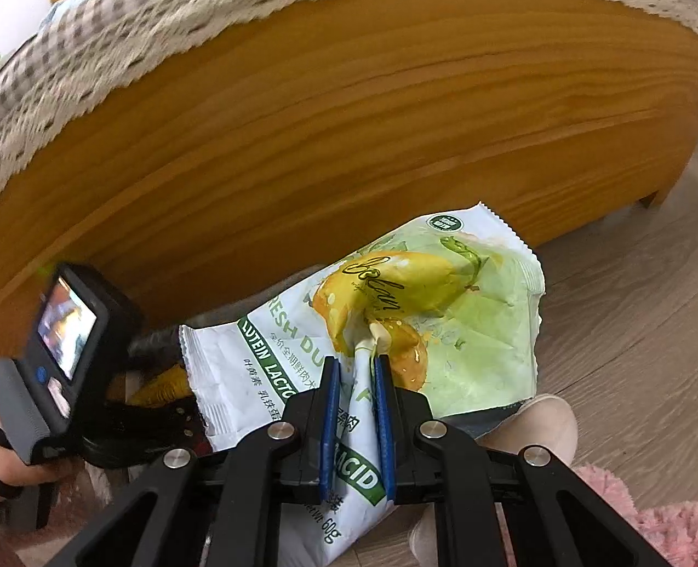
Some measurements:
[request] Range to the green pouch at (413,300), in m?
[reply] It's roughly 0.120 m from the lens.
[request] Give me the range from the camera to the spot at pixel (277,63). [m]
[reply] The depth is 0.133 m.
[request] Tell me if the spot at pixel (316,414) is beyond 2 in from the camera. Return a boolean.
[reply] True
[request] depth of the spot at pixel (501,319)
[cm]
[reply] 11.2 cm or so.
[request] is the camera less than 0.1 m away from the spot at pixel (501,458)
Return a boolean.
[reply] True
